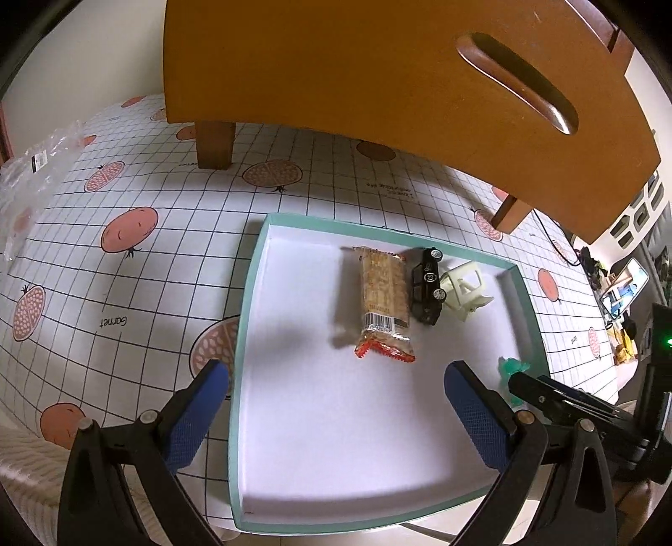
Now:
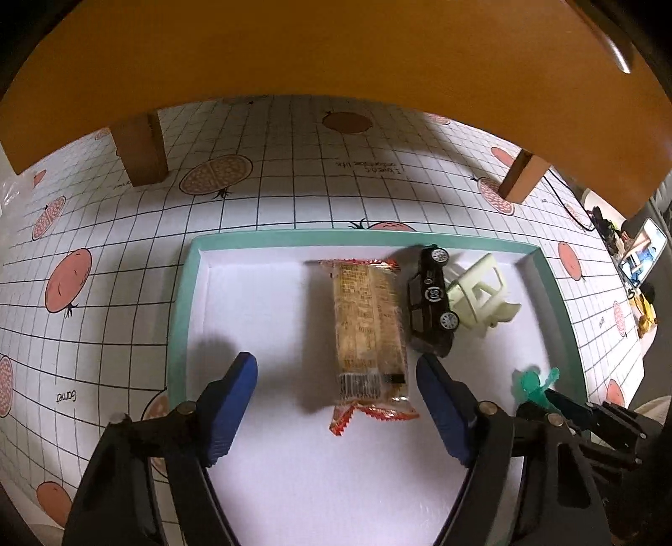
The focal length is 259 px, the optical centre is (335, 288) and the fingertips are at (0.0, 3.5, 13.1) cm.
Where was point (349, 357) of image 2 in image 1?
[373, 303]
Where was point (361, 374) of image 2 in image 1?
[380, 315]
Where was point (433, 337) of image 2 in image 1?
[428, 304]
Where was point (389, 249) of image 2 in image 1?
[401, 247]
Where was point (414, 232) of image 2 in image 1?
[420, 238]
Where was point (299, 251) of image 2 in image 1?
[339, 237]
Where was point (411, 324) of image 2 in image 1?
[413, 295]
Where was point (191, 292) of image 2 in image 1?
[260, 254]
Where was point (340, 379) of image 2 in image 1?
[365, 316]
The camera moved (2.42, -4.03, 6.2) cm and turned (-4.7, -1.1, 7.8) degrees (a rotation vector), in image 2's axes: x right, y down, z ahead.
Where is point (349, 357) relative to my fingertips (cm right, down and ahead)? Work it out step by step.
In image 1: (373, 303)
Lens distortion: small
With the camera's turn undone = (373, 303) rotated by (4.7, 1.1, -7.8) degrees = (378, 276)
Disparity in y = 276 - 357 = -81 px
Pixels from centre = 276 - 288 = -12 px
Depth = (focal length * move down - pixels from centre * move ahead) / disparity = (259 * (-4.03) - (-12) * 6.2) / (-81) = (-1043.77 - (-74.4)) / (-81) = -969.37 / (-81) = 12.0 cm
Right of the camera = (x - centre x) * depth / focal length = (349 - 335) * 12.0 / 259 = 0.6 cm
Down from the camera = (y - centre y) * depth / focal length = (357 - 288) * 12.0 / 259 = 3.2 cm
From the fingertips = (right, down, depth) - fingertips = (0.6, 3.2, 12.0) - (0.0, 3.5, 13.1) = (0.6, -0.3, -1.1) cm
Would closing now pinch that exact spot? yes
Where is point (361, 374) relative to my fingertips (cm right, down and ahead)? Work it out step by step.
In image 1: (380, 315)
Lens distortion: small
With the camera's turn undone = (380, 315) rotated by (4.7, 1.1, -7.8) degrees = (387, 287)
Disparity in y = 287 - 374 = -87 px
Pixels from centre = 287 - 288 = -1 px
Depth = (focal length * move down - pixels from centre * move ahead) / disparity = (259 * (-4.03) - (-1) * 6.2) / (-87) = (-1043.77 - (-6.2)) / (-87) = -1037.57 / (-87) = 11.9 cm
Right of the camera: about 1.2 cm
Down from the camera: about 4.1 cm
From the fingertips = (right, down, depth) - fingertips = (1.2, 4.1, 11.9) - (0.0, 3.5, 13.1) = (1.2, 0.6, -1.2) cm
Would closing now pinch that exact spot? yes
